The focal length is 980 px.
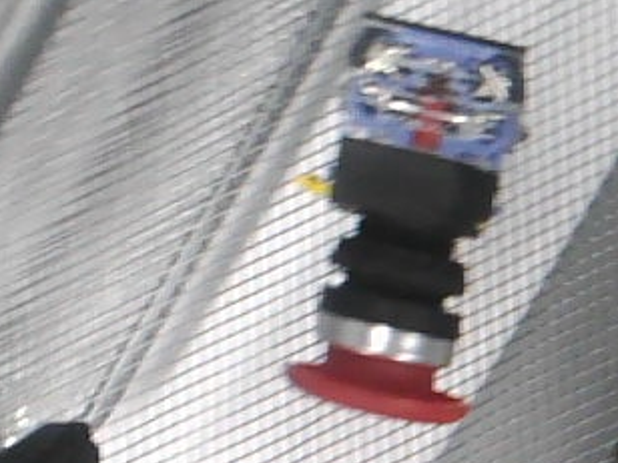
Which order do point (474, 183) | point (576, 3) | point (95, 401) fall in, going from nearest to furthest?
point (474, 183), point (576, 3), point (95, 401)

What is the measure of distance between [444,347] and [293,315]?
134 mm

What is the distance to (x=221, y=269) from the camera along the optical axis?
33.0 cm

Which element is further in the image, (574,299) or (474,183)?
(574,299)

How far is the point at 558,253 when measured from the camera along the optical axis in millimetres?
309

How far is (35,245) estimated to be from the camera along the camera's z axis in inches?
13.09

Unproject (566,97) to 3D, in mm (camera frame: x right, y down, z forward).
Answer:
(82, -43, 308)

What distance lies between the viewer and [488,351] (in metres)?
0.311

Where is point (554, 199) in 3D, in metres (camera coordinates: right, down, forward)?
(0.078, -0.010, 0.309)

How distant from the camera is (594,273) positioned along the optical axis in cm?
30.7

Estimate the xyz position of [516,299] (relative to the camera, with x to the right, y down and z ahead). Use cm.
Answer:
(6.7, 2.2, 31.0)

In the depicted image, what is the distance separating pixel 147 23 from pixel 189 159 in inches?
1.75

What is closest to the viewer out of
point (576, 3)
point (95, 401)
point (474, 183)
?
point (474, 183)

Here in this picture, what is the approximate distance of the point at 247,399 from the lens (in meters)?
0.326

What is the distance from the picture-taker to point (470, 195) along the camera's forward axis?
20.9 cm

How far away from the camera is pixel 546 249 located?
0.309 metres

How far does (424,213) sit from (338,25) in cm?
12.6

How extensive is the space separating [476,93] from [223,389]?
0.156 m

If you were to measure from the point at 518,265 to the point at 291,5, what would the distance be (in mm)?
111

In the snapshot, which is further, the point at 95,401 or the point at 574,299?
the point at 95,401

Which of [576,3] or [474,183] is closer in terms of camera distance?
[474,183]

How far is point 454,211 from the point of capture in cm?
20.8
